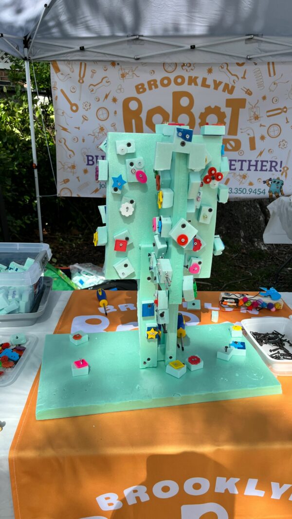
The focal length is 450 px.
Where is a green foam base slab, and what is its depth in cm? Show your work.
Location: (144, 384)
Edge pixels: (40, 379), (268, 369)
Span in the image = sqrt((268 - 40)**2 + (379 - 369)**2) = 228 px
Actual span ~ 59.5 cm
Depth = focal length * actual span / span in the image = 450 * 59.5 / 228 = 117.4 cm
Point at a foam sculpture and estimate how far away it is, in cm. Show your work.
Location: (162, 223)
Edge pixels: (154, 366), (168, 123)
Span in the image = sqrt((168 - 154)**2 + (366 - 123)**2) = 243 px
Actual span ~ 61.0 cm
Depth = focal length * actual span / span in the image = 450 * 61.0 / 243 = 113.0 cm
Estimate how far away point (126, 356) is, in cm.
126.5
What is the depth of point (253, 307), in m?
1.605
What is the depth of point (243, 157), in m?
2.900
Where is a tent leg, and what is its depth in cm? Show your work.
Location: (33, 147)
Edge pixels: (26, 60), (41, 241)
Span in the image = sqrt((41 - 26)**2 + (241 - 60)**2) = 182 px
Actual span ~ 108.9 cm
Depth = focal length * actual span / span in the image = 450 * 108.9 / 182 = 269.3 cm
